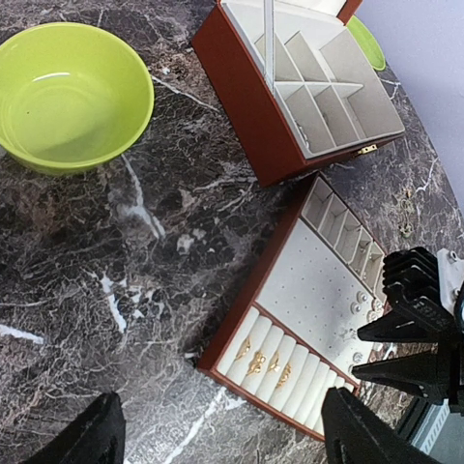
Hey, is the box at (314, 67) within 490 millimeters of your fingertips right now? Yes
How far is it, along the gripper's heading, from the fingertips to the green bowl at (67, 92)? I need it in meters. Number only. 0.173
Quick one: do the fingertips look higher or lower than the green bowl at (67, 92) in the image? Lower
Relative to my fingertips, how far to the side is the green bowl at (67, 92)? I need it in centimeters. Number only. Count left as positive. 11.3
